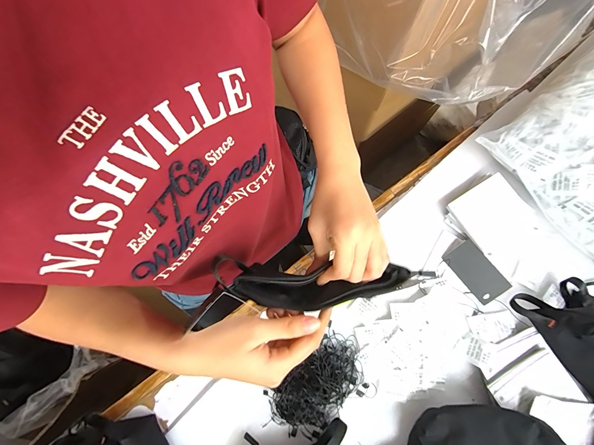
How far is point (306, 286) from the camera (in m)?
0.28
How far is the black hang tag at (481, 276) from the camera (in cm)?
43.0
